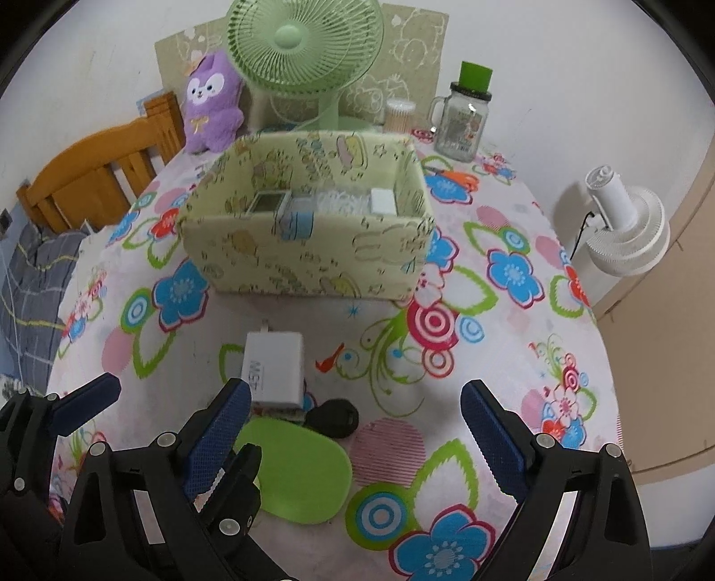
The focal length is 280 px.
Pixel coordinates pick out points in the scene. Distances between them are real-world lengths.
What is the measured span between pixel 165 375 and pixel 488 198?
1.545 ft

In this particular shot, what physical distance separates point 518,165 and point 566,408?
0.609 m

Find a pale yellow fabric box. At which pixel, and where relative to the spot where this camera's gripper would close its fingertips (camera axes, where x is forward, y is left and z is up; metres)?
(309, 264), offset (0.078, 0.037, 0.068)

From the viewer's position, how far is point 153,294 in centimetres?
25.2

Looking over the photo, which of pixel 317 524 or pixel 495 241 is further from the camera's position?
pixel 495 241

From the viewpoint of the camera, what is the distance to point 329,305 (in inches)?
9.92

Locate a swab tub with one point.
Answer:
(399,114)

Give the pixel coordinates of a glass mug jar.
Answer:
[462,120]

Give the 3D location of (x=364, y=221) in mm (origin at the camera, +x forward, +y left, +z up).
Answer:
(173, -6, 55)

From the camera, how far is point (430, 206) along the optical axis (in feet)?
0.606

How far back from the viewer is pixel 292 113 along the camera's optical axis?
0.468 meters

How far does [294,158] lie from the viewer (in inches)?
10.75

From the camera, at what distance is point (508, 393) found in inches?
8.28

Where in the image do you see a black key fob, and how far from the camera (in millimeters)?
[333, 418], 193 millimeters

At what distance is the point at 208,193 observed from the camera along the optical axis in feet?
0.682

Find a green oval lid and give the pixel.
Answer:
(304, 473)

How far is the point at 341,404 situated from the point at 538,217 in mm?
402

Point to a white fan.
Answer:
(626, 228)

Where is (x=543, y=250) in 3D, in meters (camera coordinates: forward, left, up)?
(0.310, -0.259, 0.076)

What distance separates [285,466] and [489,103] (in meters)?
0.699

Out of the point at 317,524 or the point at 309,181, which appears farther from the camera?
the point at 309,181

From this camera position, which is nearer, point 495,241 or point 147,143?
point 495,241

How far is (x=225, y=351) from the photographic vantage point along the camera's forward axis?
224 mm
